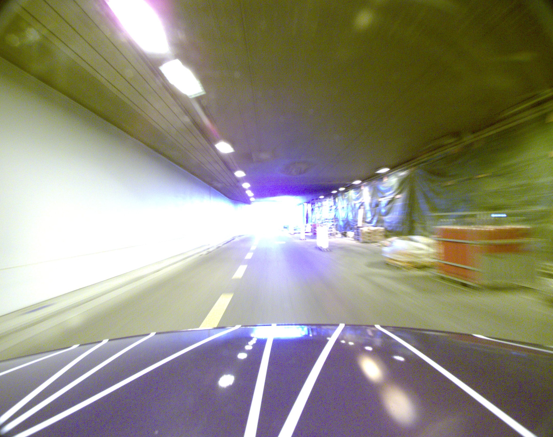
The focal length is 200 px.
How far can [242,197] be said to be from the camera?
21984 mm

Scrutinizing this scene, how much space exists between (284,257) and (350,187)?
1126cm

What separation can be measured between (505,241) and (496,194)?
390cm

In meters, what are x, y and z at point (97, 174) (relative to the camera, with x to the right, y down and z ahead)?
(-4.64, -1.14, 5.19)

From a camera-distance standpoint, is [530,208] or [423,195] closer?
[530,208]

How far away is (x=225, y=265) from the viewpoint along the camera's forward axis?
7.91 metres

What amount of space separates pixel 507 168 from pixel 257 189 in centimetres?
1402

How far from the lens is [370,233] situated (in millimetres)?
12264

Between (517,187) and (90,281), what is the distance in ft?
39.1

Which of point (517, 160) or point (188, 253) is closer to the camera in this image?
point (517, 160)

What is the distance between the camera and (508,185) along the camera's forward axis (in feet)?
20.5

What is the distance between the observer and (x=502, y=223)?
637 cm

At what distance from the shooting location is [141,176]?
695 centimetres

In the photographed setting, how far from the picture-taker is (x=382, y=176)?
1296 centimetres

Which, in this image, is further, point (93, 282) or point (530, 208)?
point (530, 208)

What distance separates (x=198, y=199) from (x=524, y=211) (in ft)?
45.2

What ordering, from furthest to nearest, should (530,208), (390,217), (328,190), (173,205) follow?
(328,190)
(390,217)
(173,205)
(530,208)

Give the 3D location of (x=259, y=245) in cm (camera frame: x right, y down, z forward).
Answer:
(-127, 193, 1423)

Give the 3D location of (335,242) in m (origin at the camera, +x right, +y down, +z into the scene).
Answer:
(4.22, 1.71, 14.46)

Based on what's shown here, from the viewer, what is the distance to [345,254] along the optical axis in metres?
9.58

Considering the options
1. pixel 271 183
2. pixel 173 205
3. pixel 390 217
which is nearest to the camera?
pixel 173 205

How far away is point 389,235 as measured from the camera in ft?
40.1

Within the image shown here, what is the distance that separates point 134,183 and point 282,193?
14.8 meters
